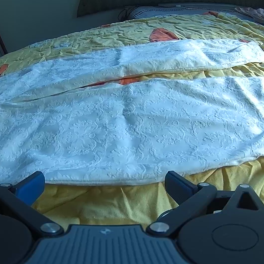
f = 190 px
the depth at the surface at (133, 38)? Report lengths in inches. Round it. About 20 in.
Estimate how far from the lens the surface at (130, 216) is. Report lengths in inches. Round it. About 6 in.
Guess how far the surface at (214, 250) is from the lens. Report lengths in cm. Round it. About 4 cm.
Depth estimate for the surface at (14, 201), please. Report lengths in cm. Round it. About 6 cm.
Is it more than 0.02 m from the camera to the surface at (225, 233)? Yes.
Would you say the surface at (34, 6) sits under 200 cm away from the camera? Yes.
